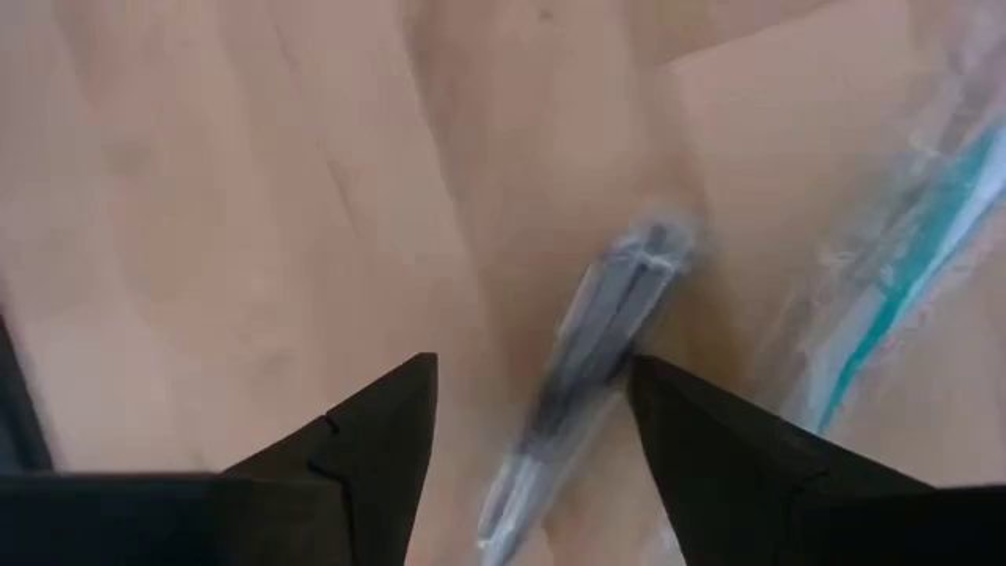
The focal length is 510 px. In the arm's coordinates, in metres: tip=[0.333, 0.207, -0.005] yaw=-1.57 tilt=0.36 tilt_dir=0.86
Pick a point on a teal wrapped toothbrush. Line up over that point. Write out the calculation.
Teal wrapped toothbrush: pixel (896, 269)
Spot straight below the gripper: (551, 367)
Offset right in the picture ≈ 0.065 m
Offset up in the picture ≈ 0.023 m
Picture right, in the arm's axes = (cos(yaw), sin(yaw)) = (cos(-1.57), sin(-1.57)) = (0.001, -1.000)
Picture up, in the arm's axes = (-sin(yaw), cos(yaw)) = (1.000, 0.001)
Move = offset right × picture right + offset up × picture up = 0.065 × (0.001, -1.000) + 0.023 × (1.000, 0.001) = (0.023, -0.065) m
Goal = tip + move = (0.333, 0.207) + (0.023, -0.065) = (0.356, 0.142) m
Distance to move = √(0.023² + (-0.065)²) = 0.069 m
Lined up to begin with (within 0.02 m)? 0.069 ≥ 0.02, so no
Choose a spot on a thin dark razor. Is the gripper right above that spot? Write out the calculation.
Thin dark razor: pixel (590, 354)
Spot straight below the gripper: (551, 367)
Offset right in the picture ≈ 0.009 m
Offset up in the picture ≈ 0.004 m
Picture right, in the arm's axes = (cos(yaw), sin(yaw)) = (cos(-1.57), sin(-1.57)) = (0.001, -1.000)
Picture up, in the arm's axes = (-sin(yaw), cos(yaw)) = (1.000, 0.001)
Move = offset right × picture right + offset up × picture up = 0.009 × (0.001, -1.000) + 0.004 × (1.000, 0.001) = (0.004, -0.009) m
Goal = tip + move = (0.333, 0.207) + (0.004, -0.009) = (0.337, 0.198) m
Distance to move = √(0.004² + (-0.009)²) = 0.010 m
Lined up (within 0.02 m)? 0.010 < 0.02, so yes
